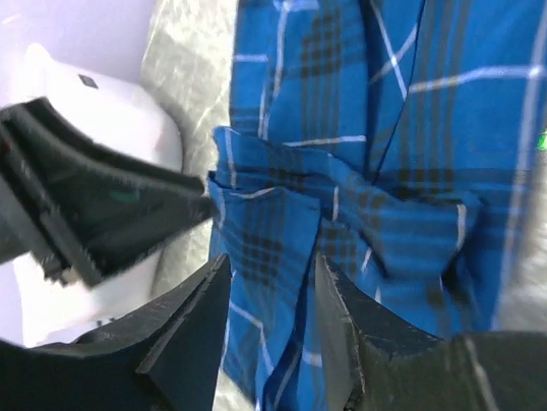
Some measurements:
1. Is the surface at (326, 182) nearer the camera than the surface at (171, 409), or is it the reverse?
The surface at (171, 409).
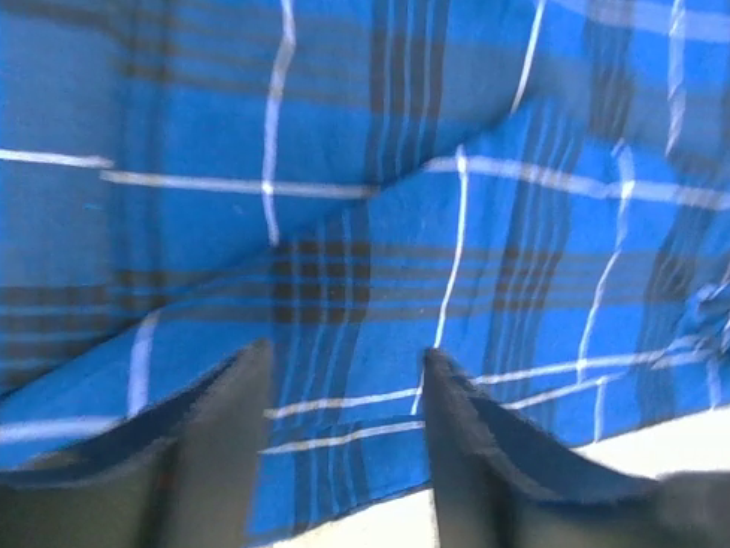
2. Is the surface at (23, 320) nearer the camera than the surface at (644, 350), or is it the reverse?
The surface at (23, 320).
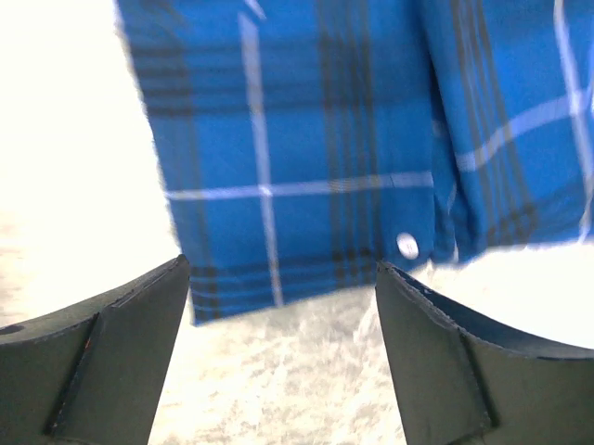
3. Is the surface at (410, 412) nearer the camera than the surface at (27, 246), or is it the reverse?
The surface at (410, 412).
